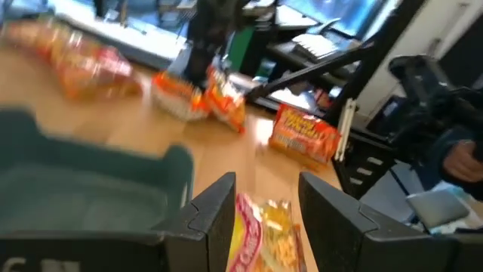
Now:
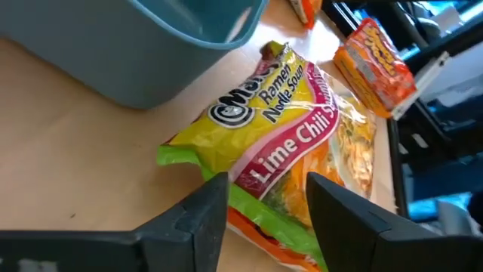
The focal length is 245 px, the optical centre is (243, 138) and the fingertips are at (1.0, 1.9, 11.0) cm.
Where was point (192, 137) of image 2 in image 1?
out of view
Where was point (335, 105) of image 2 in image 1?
[257, 222]
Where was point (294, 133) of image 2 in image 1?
[239, 260]
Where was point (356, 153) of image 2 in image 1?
[280, 248]
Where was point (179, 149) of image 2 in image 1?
out of view
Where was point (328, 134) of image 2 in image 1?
[258, 248]
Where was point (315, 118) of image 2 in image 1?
[247, 242]
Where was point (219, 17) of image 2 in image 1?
[174, 183]
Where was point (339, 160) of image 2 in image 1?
[270, 260]
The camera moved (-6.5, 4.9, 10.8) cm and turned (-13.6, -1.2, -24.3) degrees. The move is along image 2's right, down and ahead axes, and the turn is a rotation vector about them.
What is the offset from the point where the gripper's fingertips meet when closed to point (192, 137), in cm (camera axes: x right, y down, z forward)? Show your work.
Same point in image 1: out of view, so can't triangulate
Depth ≈ 11.6 cm
Right of the camera = (x - centre x) · depth / focal length = (192 - 243) · 11.6 / 245 = -2.4 cm
Down from the camera = (y - centre y) · depth / focal length = (137 - 138) · 11.6 / 245 = 0.0 cm
Offset = (right, down, depth) - fingertips = (-2.4, 0.0, 11.6) - (1.0, 1.9, 11.0) = (-3.4, -1.9, 0.6) cm
Is that point where the fingertips would close? maybe
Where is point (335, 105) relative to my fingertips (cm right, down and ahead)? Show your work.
Same point in image 1: (257, 222)
Lens distortion: small
With the camera's turn undone = (257, 222) rotated by (13.6, 1.2, 24.3) degrees = (239, 162)
Disparity in x = 239 - 335 = -96 px
Pixels from centre = 239 - 243 = -4 px
Depth = (focal length · move right - pixels from centre · move ahead) / disparity = (245 · (-6.5) - (-4) · 10.8) / (-96) = (-1592.5 - (-43.2)) / (-96) = -1549.3 / (-96) = 16.1 cm
Right of the camera = (x - centre x) · depth / focal length = (335 - 243) · 16.1 / 245 = 6.0 cm
Down from the camera = (y - centre y) · depth / focal length = (105 - 138) · 16.1 / 245 = -2.2 cm
Offset = (right, down, depth) - fingertips = (6.0, -2.2, 16.1) - (1.0, 1.9, 11.0) = (5.0, -4.1, 5.1) cm
Is that point where the fingertips would close? no
